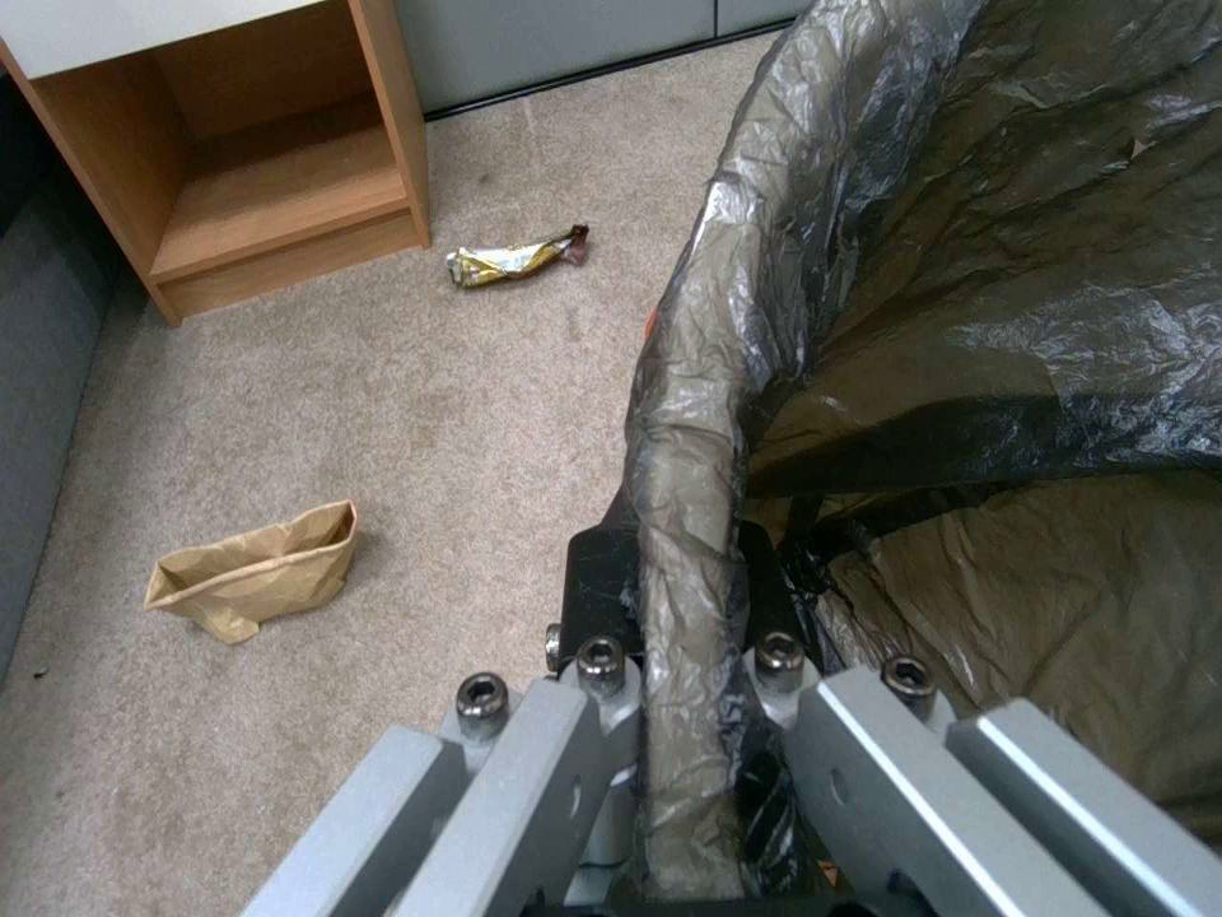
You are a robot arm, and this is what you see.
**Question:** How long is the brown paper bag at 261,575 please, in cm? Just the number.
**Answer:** 19.5

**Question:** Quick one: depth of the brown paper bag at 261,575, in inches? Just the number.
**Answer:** 25.3

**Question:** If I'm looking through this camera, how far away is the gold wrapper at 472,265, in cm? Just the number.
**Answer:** 91.9

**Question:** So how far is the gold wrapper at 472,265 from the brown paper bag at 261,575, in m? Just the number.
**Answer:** 0.444

